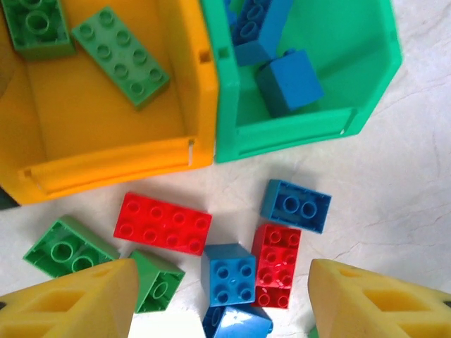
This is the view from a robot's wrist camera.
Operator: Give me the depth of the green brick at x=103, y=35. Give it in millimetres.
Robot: 183
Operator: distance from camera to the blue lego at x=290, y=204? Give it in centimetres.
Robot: 22.0
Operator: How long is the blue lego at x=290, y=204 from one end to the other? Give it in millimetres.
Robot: 51
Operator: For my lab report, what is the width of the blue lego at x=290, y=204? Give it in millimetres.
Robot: 31
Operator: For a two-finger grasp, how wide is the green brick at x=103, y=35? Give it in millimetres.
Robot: 31
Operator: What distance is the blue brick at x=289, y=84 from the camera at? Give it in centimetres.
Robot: 20.0
